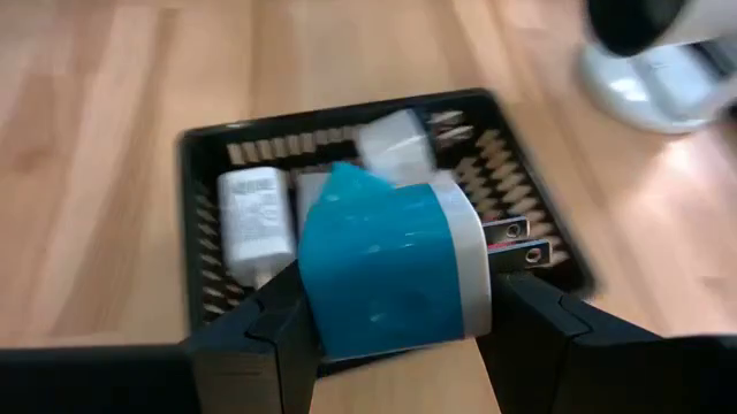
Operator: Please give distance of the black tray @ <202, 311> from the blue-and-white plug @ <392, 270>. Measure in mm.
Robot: roughly 87 mm
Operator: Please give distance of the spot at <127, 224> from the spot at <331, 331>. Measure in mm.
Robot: roughly 165 mm
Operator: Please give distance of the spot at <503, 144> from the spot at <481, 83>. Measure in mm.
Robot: roughly 102 mm
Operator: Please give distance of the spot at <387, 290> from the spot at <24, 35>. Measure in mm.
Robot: roughly 316 mm
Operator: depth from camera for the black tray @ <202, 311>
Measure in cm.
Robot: roughly 13.2 cm
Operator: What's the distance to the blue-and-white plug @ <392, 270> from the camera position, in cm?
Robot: roughly 7.8 cm
